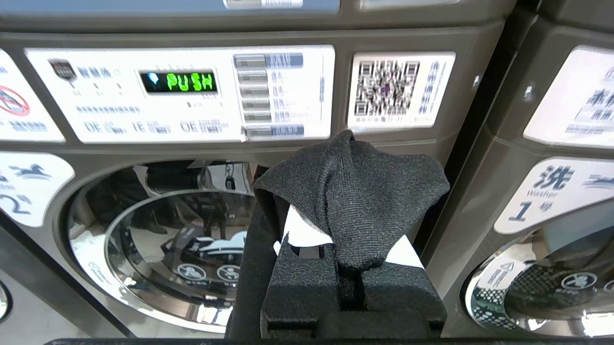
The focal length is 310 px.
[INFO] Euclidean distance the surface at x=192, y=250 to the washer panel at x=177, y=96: 312 mm
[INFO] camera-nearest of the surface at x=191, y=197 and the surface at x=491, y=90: the surface at x=491, y=90
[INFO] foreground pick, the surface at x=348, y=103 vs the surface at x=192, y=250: the surface at x=348, y=103
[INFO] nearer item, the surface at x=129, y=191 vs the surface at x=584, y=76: the surface at x=584, y=76
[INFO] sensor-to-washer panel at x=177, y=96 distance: 305 mm
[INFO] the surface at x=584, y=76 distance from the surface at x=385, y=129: 190 mm
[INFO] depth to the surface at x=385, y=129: 350 mm
